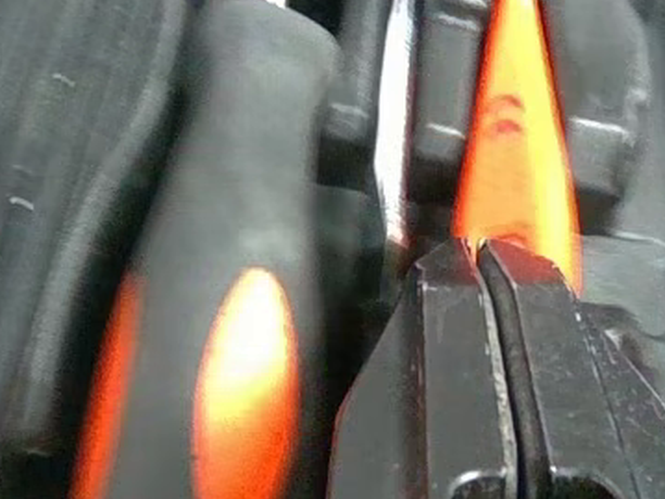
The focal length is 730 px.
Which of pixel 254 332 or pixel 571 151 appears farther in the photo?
pixel 571 151

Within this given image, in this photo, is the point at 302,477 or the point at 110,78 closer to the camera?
the point at 302,477

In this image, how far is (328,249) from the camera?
104 millimetres

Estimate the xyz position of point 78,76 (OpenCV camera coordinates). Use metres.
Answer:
(-0.032, -0.022, 0.098)

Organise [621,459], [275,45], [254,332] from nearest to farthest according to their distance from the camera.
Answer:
[621,459]
[254,332]
[275,45]

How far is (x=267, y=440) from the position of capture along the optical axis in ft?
0.255

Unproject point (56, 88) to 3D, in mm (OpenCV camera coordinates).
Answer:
(-34, -20, 97)

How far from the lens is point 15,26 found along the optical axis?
99 millimetres

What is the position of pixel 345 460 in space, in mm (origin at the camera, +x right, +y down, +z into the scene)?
(1, 20, 71)

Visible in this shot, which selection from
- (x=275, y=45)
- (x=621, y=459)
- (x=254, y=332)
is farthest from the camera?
(x=275, y=45)

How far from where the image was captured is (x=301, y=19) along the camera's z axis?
10.8cm

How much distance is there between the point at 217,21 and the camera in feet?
0.346

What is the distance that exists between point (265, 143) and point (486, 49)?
50 millimetres

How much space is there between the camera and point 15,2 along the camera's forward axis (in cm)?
10.0

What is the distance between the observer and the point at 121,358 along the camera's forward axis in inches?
3.31

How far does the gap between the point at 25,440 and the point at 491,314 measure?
2.07 inches

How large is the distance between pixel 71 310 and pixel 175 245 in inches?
0.53

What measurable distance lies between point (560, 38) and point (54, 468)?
0.101 m

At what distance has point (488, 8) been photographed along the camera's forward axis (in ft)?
0.414

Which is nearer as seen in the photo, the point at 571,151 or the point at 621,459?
the point at 621,459

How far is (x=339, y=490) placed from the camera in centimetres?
6.9

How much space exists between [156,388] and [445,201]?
0.058 m
